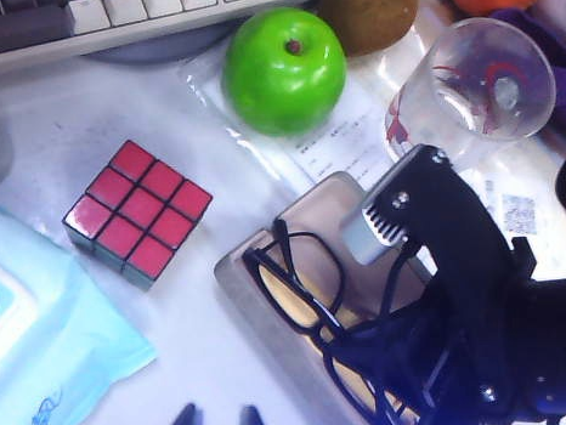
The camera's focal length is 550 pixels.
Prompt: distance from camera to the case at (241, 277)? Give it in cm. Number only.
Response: 33.4

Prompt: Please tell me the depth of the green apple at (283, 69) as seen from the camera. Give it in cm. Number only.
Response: 32.5

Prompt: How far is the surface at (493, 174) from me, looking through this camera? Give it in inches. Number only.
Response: 16.5

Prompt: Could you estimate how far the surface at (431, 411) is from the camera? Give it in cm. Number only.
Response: 23.7

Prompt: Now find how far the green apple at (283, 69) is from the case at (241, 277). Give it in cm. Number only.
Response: 12.7

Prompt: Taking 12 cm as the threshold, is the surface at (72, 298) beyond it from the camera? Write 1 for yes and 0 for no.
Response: 1

